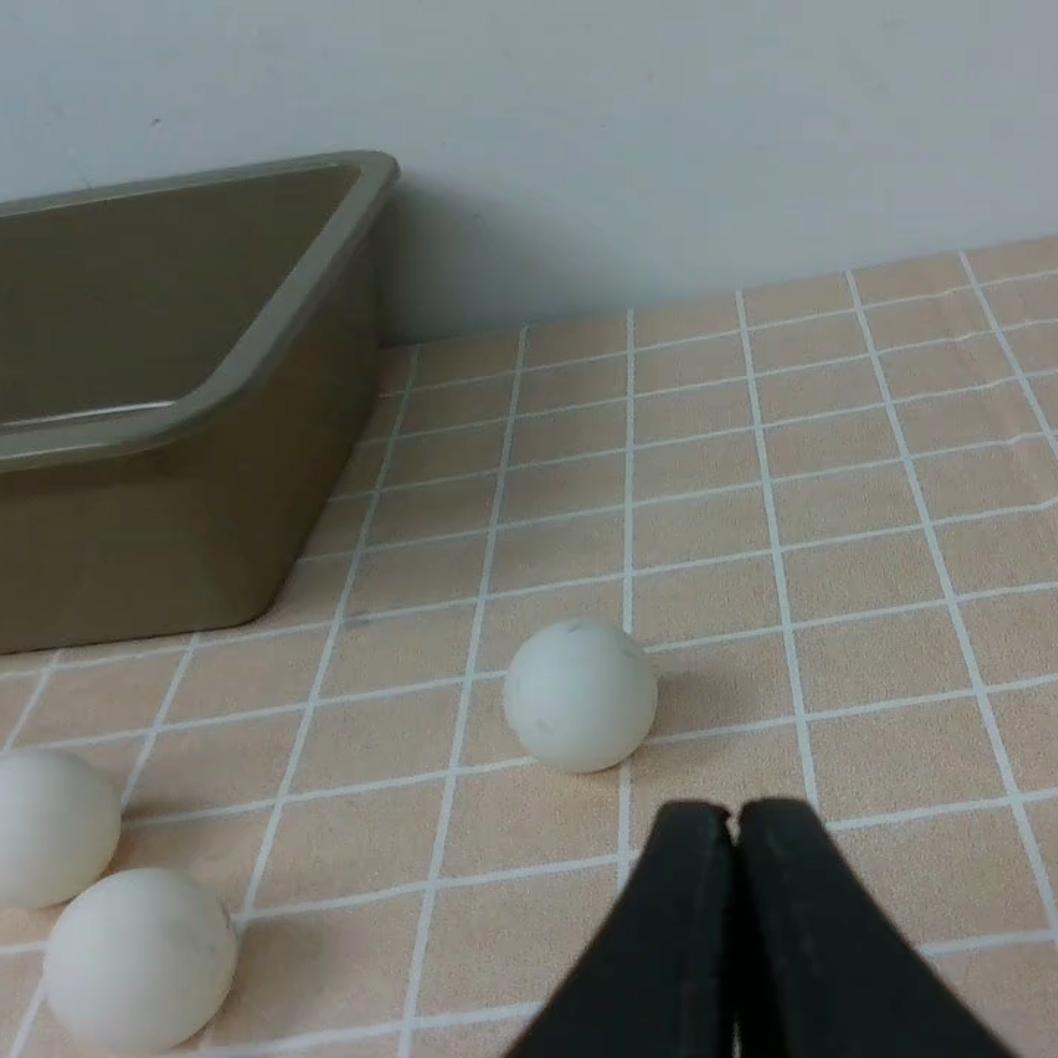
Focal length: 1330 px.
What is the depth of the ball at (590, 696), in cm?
33.7
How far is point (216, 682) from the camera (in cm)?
41.8
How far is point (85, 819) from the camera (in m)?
0.34
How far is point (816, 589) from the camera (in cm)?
40.1
